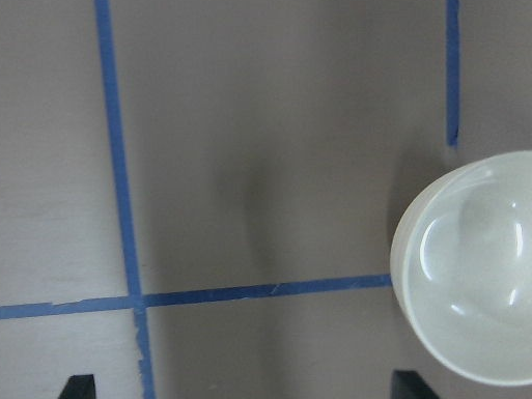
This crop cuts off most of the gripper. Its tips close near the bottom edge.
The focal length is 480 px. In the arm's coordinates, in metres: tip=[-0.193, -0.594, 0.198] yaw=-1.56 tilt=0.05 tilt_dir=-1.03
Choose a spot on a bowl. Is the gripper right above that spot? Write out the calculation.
Bowl: at (462, 247)
Where the gripper would land: (211, 263)
Gap right in the image ≈ 0.188 m
Gap up in the image ≈ 0.008 m
Image right, in the arm's axes = (cos(yaw), sin(yaw)) = (cos(-1.56), sin(-1.56)) = (0.011, -1.000)
Image up, in the arm's axes = (-sin(yaw), cos(yaw)) = (1.000, 0.011)
Move = gap right × image right + gap up × image up = 0.188 × (0.011, -1.000) + 0.008 × (1.000, 0.011) = (0.010, -0.188) m
Goal = tip + move = (-0.193, -0.594) + (0.010, -0.188) = (-0.183, -0.782) m
Length of the move = √(0.010² + (-0.188)²) = 0.188 m
Lined up (within 0.02 m)? 0.188 ≥ 0.02, so no
